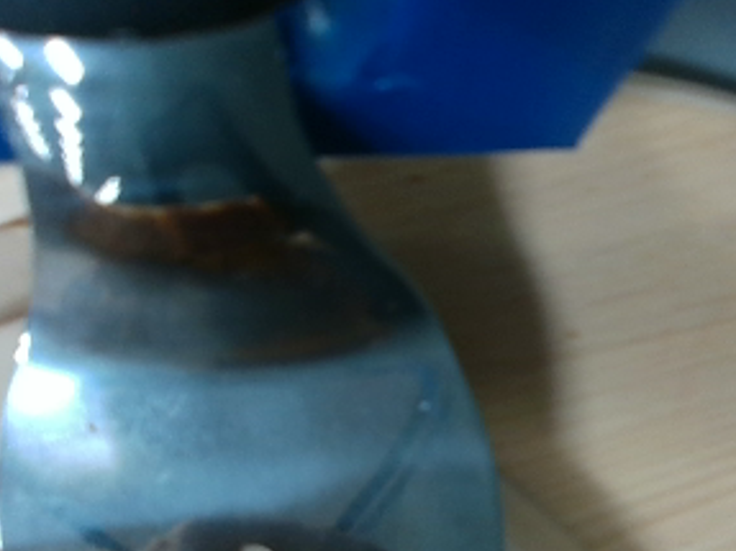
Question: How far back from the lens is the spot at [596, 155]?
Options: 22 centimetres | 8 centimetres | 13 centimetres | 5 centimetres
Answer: 8 centimetres

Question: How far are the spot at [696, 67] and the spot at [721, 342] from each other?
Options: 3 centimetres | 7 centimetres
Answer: 3 centimetres

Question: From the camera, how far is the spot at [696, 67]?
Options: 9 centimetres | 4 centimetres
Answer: 9 centimetres

